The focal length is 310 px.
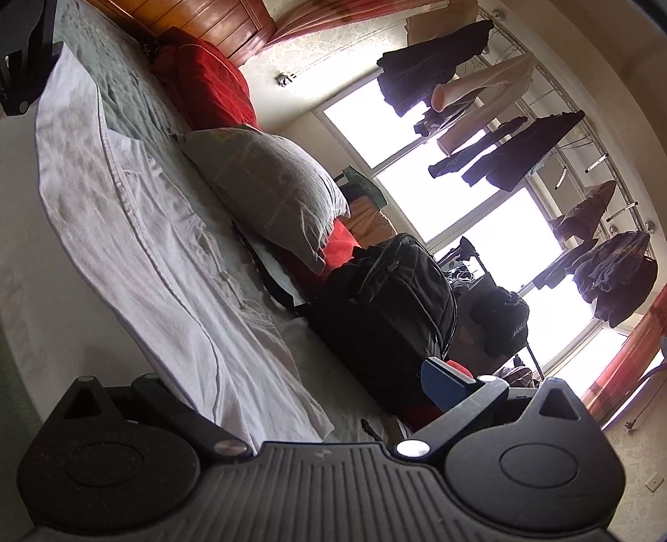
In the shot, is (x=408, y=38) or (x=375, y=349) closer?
(x=375, y=349)

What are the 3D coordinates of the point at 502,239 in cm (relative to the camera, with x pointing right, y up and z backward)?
(155.2, 40.8, -234.8)

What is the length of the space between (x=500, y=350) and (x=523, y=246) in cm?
122.1

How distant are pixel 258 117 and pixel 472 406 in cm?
253.8

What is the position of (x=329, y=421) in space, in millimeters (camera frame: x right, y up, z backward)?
(9, -169, -363)

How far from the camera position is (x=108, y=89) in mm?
376

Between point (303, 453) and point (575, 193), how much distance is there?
9.354 feet

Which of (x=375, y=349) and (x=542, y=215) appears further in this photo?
(x=542, y=215)

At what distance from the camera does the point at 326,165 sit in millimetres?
2454

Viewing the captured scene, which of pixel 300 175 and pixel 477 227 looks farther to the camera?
pixel 477 227

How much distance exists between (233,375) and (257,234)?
1.420ft

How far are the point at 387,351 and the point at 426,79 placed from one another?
6.048 feet

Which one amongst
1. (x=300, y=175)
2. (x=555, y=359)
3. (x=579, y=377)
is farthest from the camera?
(x=555, y=359)

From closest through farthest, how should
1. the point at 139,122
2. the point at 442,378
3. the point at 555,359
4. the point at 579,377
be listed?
the point at 442,378 < the point at 139,122 < the point at 579,377 < the point at 555,359

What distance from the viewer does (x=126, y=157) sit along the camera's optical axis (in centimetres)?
32.5

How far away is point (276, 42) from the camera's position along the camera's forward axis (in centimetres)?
132.4

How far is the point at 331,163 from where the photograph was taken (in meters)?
2.46

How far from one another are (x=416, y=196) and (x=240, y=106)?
1.80m

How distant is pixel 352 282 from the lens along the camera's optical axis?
593 millimetres

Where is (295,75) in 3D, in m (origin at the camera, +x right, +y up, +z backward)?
(-0.195, 1.540, -1.886)

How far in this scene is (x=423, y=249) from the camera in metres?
0.78

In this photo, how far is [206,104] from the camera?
0.75 m

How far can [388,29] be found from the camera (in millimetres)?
1764
